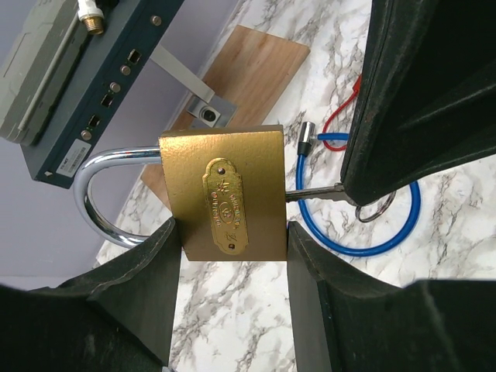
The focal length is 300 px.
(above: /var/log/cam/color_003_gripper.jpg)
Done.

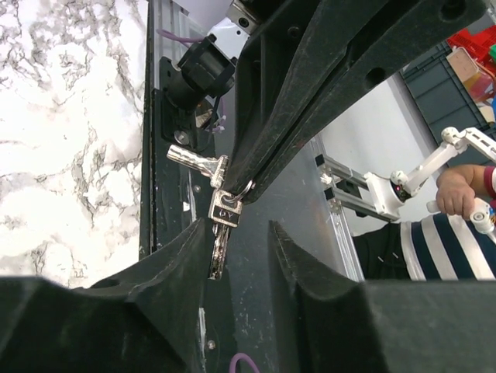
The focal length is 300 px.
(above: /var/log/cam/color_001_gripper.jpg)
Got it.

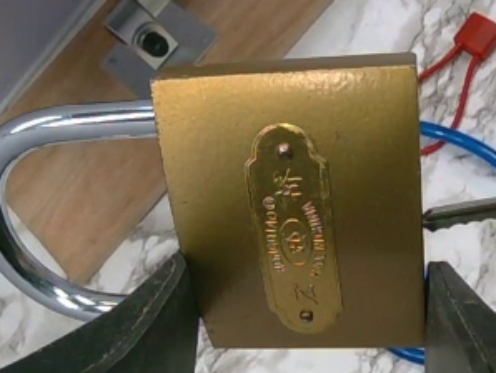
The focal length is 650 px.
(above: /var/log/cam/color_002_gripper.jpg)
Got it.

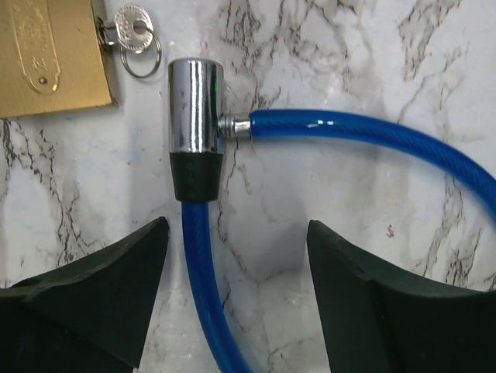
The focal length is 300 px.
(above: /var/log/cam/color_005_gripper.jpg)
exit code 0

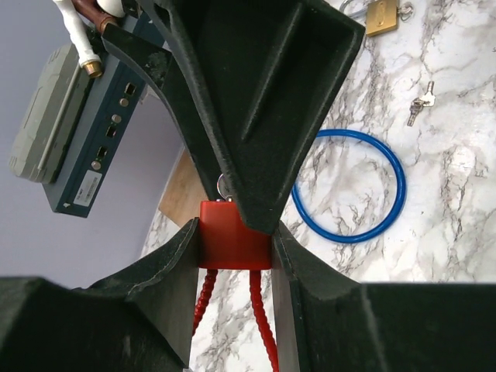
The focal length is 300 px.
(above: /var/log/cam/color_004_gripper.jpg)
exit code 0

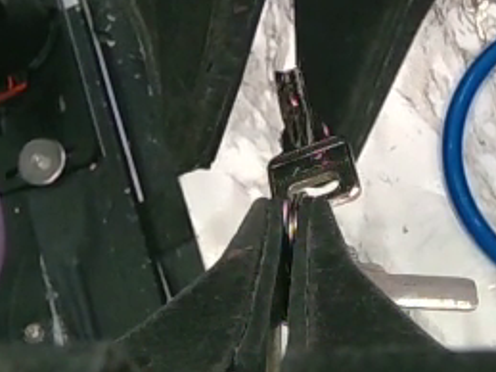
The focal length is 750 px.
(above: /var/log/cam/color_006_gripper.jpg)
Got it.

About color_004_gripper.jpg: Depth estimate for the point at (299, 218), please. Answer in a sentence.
From the look of it, the point at (299, 218) is 54.2 cm from the camera.

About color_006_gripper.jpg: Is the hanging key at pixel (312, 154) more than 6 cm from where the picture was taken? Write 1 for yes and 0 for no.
1

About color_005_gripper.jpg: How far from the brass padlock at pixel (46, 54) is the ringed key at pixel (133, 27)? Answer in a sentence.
The distance separating the ringed key at pixel (133, 27) and the brass padlock at pixel (46, 54) is roughly 3.9 cm.

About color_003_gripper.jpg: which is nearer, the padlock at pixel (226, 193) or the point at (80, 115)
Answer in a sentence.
Comparing the padlock at pixel (226, 193) and the point at (80, 115), the smaller distance from the camera belongs to the padlock at pixel (226, 193).

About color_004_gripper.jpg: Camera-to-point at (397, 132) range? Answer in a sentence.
The point at (397, 132) has a depth from the camera of 47.2 cm.

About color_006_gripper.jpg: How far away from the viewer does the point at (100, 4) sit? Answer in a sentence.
Looking through the camera, the point at (100, 4) is about 50.7 cm away.

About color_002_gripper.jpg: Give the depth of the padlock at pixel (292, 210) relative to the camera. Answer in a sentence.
The distance between the lens and the padlock at pixel (292, 210) is 12.7 cm.

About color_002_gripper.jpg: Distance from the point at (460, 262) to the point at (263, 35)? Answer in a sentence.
Going straight from the point at (263, 35) to the point at (460, 262) covers 29.6 cm.

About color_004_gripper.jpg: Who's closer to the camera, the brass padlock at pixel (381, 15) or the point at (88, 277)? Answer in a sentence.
Of the brass padlock at pixel (381, 15) and the point at (88, 277), the shallower in depth is the brass padlock at pixel (381, 15).

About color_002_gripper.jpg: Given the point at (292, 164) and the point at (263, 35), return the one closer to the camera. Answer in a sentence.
Looking at the point at (292, 164) and the point at (263, 35), the camera sits closer to the point at (292, 164).

